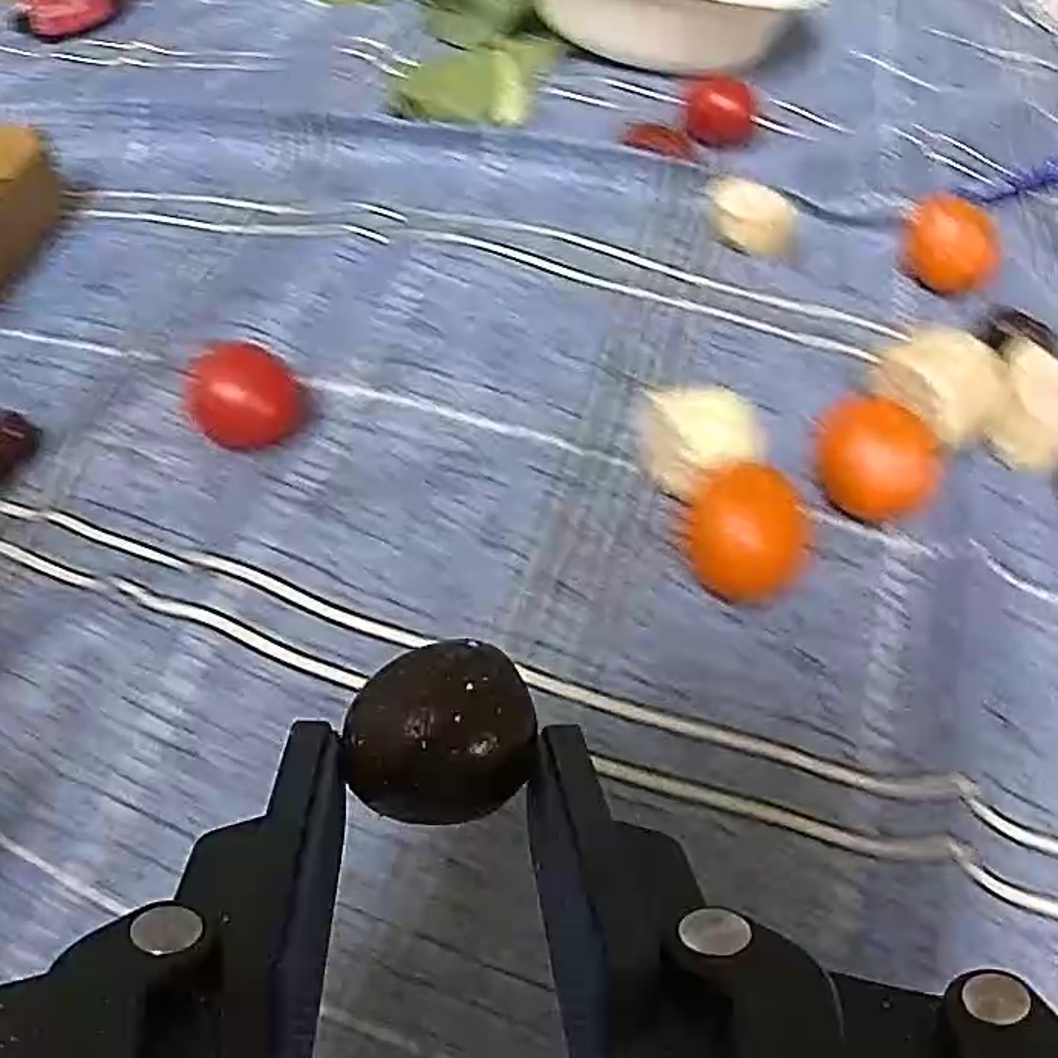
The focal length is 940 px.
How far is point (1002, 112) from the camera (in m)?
0.361
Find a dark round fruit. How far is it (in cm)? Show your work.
Location: (440, 732)
Endpoints: (342, 731), (538, 731)
Apparent size = 538 − 342 = 196 px
Real size ≈ 2.5 cm
Depth = focal length × real size ÷ apparent size = 940 × 2.5 ÷ 196 = 12.0 cm
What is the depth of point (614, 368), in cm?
27.0
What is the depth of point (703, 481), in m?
0.215
